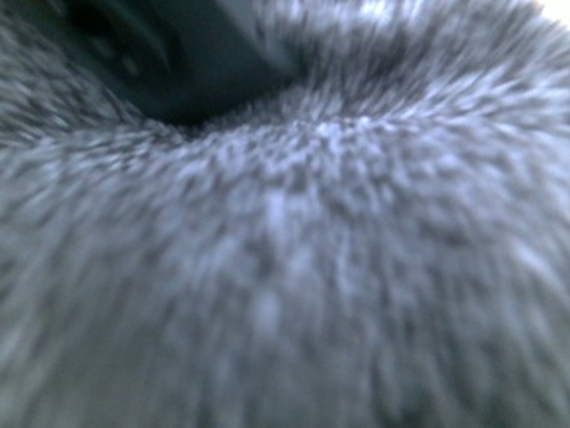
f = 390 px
Relative to the camera, the spot at (25,97) sits at a depth of 65 mm.
Relative to the camera, the spot at (20,100) sits at a depth of 65 mm.
Relative to the camera, the spot at (200,47) sits at a depth of 51 mm.
Relative to the camera, the spot at (68,107) sits at a depth of 66 mm.
Relative to the camera, the spot at (63,102) sits at a depth of 66 mm.
